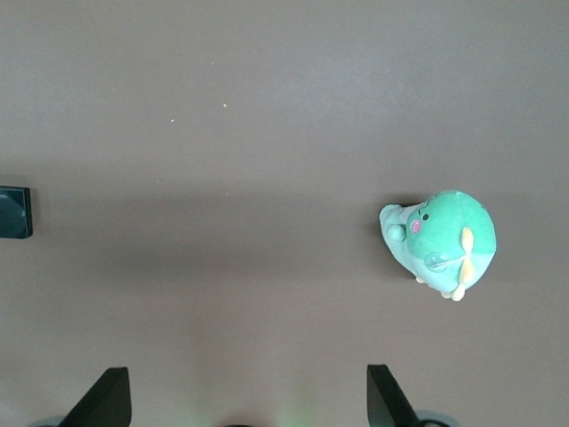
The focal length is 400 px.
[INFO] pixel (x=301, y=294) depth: 667 mm.
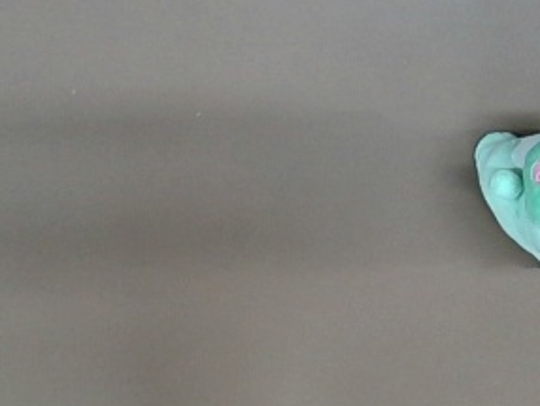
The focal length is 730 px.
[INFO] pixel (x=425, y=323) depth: 676 mm.
